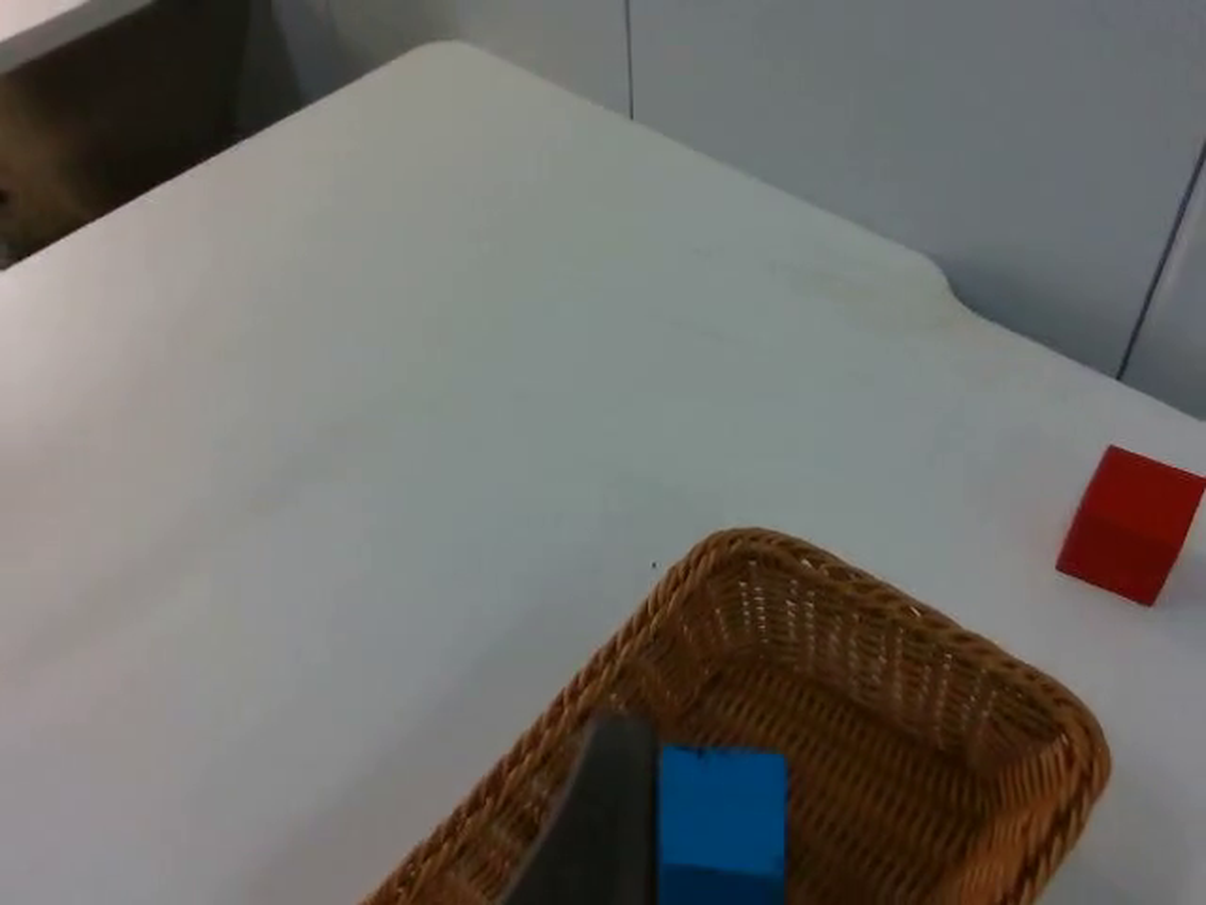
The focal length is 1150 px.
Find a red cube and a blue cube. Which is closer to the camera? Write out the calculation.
Red cube: pixel (1127, 525), depth ≈ 54.7 cm
Blue cube: pixel (720, 819), depth ≈ 43.8 cm
Compare the depths: 43.8 < 54.7
Closer to the camera: blue cube
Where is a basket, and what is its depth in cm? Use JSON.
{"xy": [792, 568], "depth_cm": 51.9}
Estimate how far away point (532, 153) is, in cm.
86.8
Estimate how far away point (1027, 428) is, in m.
0.658
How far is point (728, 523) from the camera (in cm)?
62.2
